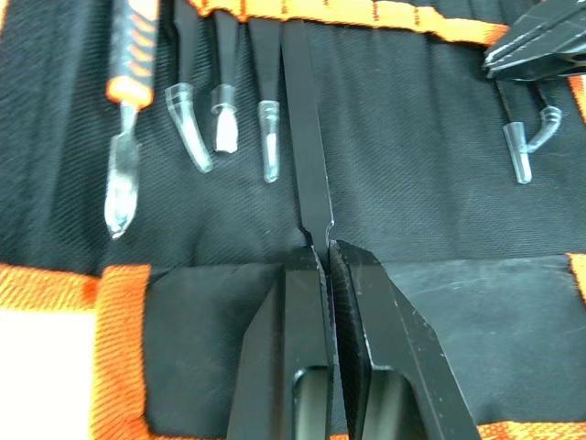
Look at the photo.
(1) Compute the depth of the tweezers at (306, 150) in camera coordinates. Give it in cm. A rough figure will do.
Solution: 11 cm
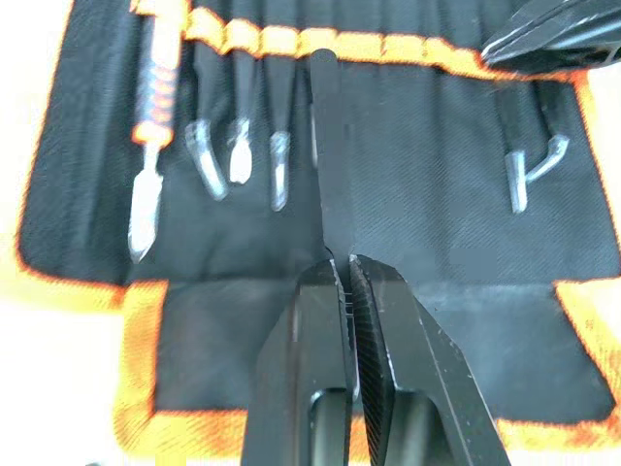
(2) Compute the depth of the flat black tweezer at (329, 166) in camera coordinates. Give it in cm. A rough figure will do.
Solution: 12 cm
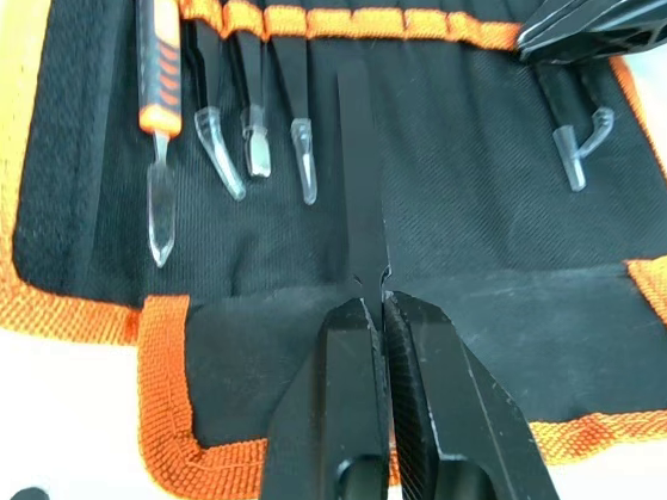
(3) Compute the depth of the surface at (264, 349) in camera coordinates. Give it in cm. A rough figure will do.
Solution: 11 cm
